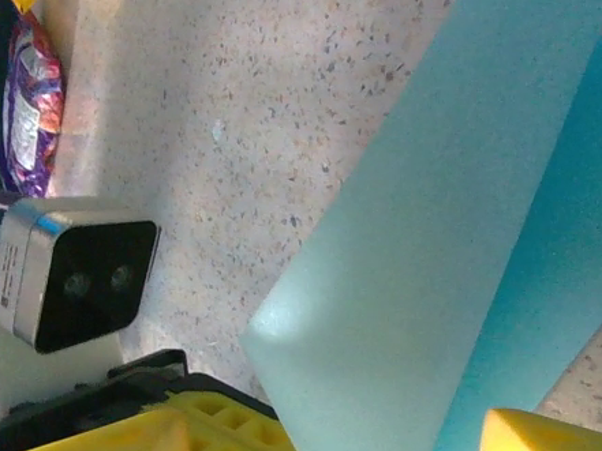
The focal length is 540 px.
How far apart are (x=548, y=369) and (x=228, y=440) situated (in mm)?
93

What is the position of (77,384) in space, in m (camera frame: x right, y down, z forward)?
(-0.077, 0.055, 0.186)

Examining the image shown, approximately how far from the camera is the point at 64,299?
6.24 inches

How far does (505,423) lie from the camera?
0.080 meters

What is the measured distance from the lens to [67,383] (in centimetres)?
18.6

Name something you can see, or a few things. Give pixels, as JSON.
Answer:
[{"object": "paper", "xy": [460, 248]}]

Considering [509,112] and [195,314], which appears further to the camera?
[195,314]

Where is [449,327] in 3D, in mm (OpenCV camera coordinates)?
(40, 27, 141)

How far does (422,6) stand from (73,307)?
13.6cm

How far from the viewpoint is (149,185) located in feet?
1.047

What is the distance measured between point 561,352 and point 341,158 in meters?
0.094

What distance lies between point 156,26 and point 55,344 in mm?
208

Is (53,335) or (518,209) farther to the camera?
(53,335)

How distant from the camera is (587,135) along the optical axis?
0.118m

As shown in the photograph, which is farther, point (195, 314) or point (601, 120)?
point (195, 314)

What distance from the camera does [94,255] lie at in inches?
6.44

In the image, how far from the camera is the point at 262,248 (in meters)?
0.224

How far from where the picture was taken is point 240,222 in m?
0.238
